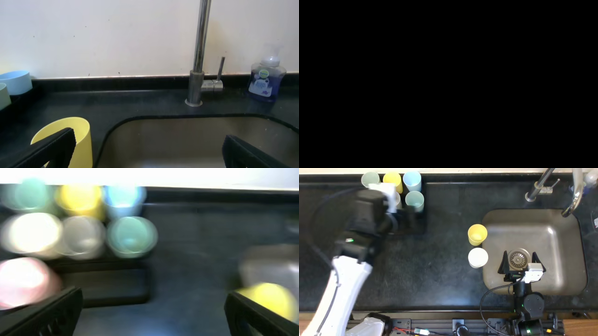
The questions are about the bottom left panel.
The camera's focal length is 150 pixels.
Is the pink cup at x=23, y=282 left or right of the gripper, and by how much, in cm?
Left by 20.5cm.

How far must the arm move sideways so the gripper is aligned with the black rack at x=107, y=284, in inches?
Left by 3.9in.

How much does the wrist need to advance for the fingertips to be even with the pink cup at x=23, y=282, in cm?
11.0cm.

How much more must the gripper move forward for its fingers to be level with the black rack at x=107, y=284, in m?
0.192m.

